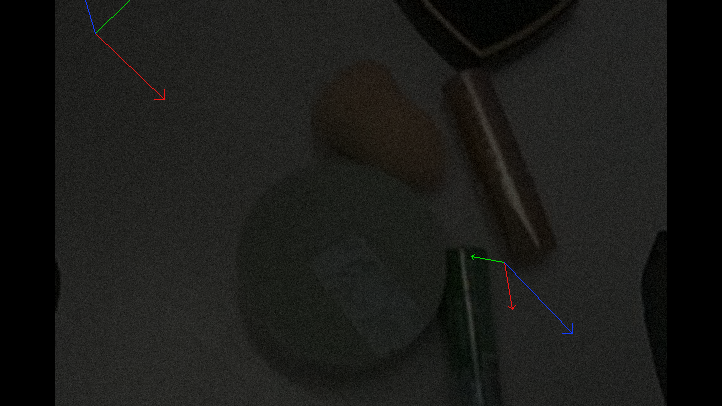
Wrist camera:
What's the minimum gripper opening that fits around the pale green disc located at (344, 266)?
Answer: 7.4 cm
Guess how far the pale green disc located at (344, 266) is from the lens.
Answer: 35.2 cm
